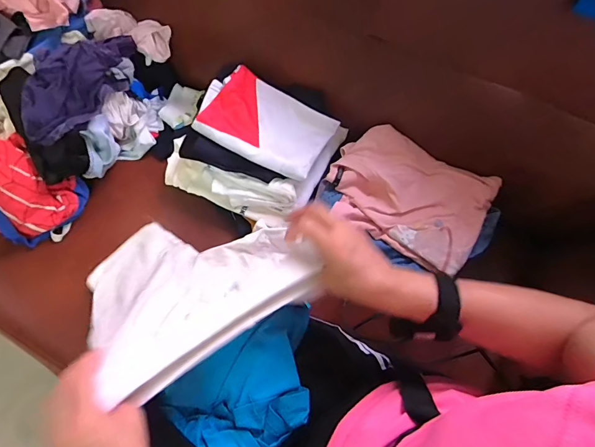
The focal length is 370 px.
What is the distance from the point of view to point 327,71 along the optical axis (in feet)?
1.982

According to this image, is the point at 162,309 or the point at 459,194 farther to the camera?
the point at 459,194

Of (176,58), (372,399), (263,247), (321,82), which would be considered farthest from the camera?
(176,58)

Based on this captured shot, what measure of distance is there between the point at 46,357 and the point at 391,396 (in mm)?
550

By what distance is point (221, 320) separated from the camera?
0.403m

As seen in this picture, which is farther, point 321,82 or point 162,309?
point 321,82

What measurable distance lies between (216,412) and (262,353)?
0.318 feet

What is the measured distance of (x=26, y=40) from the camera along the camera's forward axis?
59.7 centimetres

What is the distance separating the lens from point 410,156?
0.594 metres

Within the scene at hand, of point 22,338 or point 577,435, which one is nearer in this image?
point 577,435

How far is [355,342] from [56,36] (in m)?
0.723

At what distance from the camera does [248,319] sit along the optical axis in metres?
0.404

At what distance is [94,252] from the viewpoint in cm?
63.5

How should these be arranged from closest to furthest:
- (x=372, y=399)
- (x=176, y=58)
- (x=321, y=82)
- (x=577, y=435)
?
(x=577, y=435)
(x=372, y=399)
(x=321, y=82)
(x=176, y=58)

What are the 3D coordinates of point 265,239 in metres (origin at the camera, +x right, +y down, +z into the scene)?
(-0.049, 0.024, 0.555)

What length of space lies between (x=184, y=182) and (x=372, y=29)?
38.0 cm

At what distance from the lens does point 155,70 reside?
692 mm

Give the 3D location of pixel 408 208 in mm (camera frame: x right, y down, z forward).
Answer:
(170, -23, 575)

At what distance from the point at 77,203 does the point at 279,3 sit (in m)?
0.469

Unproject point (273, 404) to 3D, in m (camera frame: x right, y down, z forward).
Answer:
(-0.030, 0.221, 0.449)

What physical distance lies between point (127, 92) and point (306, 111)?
0.325 m

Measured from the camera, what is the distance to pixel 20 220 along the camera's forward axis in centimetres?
57.9

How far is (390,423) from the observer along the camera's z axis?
1.269 feet
